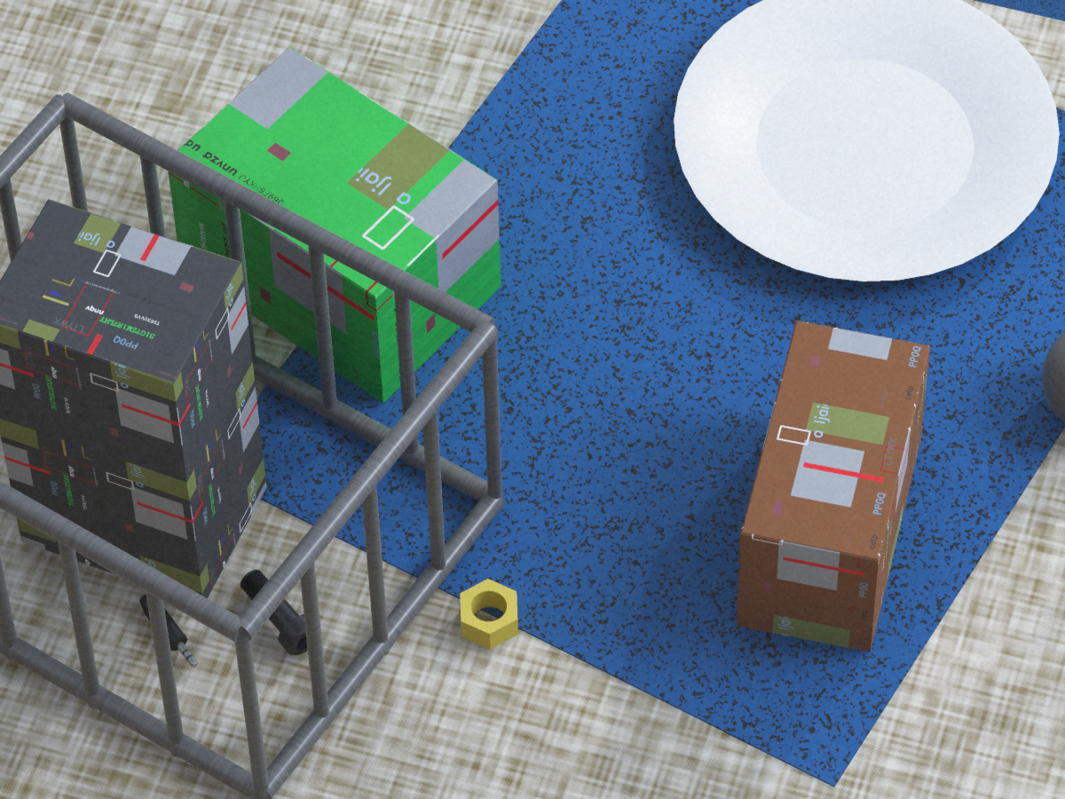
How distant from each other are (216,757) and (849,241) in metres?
0.41

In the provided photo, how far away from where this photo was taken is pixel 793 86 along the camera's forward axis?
223.2 cm

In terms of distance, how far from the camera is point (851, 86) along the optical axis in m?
2.23

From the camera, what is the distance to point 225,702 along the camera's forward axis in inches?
80.36

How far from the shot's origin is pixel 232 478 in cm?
204.9

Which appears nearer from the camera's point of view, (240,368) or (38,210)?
(240,368)

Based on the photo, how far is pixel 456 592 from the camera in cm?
207.1

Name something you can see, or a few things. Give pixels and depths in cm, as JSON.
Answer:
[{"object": "nut", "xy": [489, 598], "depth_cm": 206.1}]

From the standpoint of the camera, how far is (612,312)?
7.087 ft

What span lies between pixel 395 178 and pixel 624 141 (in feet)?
0.53

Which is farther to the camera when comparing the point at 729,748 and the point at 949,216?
the point at 949,216

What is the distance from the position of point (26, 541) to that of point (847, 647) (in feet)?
1.25

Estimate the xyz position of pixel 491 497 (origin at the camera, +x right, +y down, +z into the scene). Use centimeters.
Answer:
(-1.9, 4.5, 208.7)

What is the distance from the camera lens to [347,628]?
2.06 m

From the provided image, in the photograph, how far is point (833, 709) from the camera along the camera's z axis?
203.3cm

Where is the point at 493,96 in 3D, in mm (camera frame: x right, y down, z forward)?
(-19, -150, 2236)

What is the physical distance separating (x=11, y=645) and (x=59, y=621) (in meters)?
0.03
